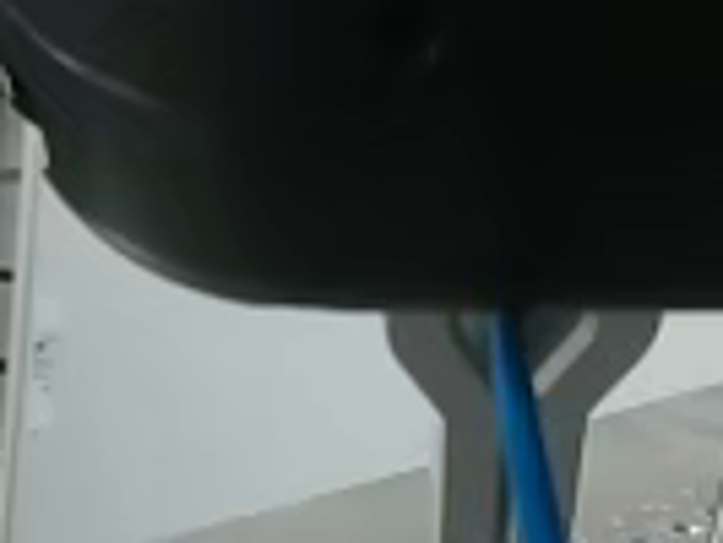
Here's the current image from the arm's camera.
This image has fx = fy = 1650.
(1) Please report the distance between the lens and the point at [606, 518].
Solution: 37 cm
(2) Does the point at [35, 507] fall at a range of less than 330 cm from the camera? (Y/N)
Solution: Y
(3) What's the range from the camera to the point at [252, 339]?
Solution: 146 cm
(4) distance from the point at [606, 518] to the point at [160, 507]?
Solution: 121 cm
(5) How far from the camera would you say the point at [46, 214] is?
Solution: 160 cm
(6) From where this photo was taken, how far away is the point at [111, 312]?
Solution: 156 cm
(7) please estimate depth for the point at [127, 426]
Solution: 156 cm
